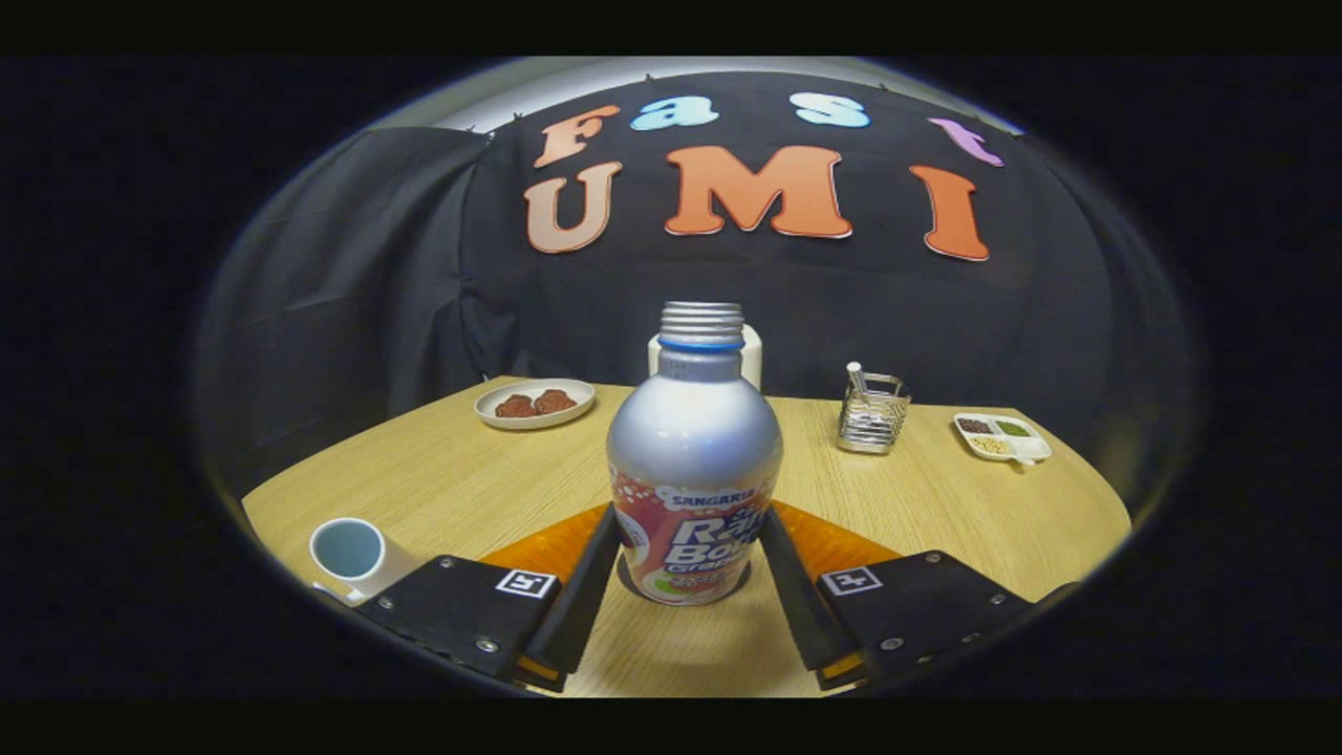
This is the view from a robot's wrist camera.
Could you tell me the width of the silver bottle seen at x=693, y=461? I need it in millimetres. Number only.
60
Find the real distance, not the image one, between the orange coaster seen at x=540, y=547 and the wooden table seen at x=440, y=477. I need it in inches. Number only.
13.9
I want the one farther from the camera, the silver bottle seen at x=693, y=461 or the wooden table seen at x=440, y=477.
wooden table
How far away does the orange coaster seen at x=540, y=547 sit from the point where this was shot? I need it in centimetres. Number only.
9.9
